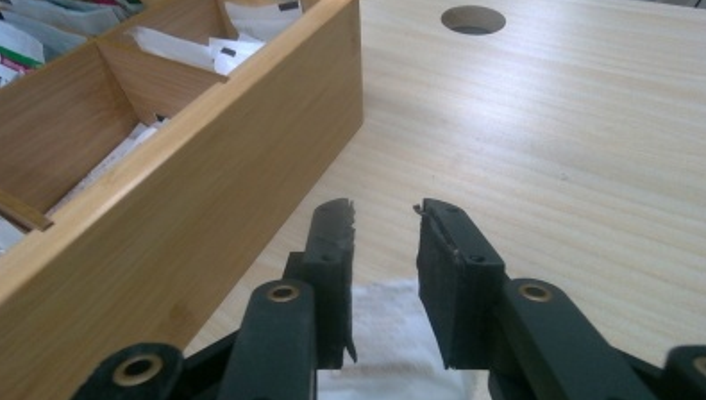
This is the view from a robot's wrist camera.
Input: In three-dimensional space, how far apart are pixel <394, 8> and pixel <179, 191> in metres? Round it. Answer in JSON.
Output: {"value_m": 0.28}
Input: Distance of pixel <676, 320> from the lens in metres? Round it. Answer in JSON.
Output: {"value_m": 0.15}
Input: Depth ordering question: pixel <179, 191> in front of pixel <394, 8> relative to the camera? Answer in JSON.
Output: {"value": true}
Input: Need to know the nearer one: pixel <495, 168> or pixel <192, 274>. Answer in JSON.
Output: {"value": "pixel <192, 274>"}
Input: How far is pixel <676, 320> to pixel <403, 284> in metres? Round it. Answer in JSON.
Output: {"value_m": 0.11}
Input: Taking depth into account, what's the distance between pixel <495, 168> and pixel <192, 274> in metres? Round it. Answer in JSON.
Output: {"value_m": 0.16}
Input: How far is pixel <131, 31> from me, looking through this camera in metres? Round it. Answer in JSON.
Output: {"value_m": 0.16}
